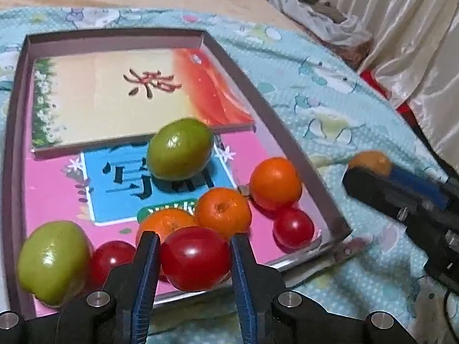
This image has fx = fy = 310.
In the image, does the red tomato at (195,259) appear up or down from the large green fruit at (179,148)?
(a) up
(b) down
(b) down
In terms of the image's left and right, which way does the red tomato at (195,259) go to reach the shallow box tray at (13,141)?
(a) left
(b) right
(a) left
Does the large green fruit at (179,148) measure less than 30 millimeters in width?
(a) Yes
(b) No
(b) No
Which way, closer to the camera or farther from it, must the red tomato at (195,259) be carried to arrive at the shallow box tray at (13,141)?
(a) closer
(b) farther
(b) farther
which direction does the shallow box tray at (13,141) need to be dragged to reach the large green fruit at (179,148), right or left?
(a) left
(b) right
(b) right
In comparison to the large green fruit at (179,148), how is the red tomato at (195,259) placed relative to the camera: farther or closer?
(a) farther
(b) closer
(b) closer
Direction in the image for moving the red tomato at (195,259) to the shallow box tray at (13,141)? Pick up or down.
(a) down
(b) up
(b) up
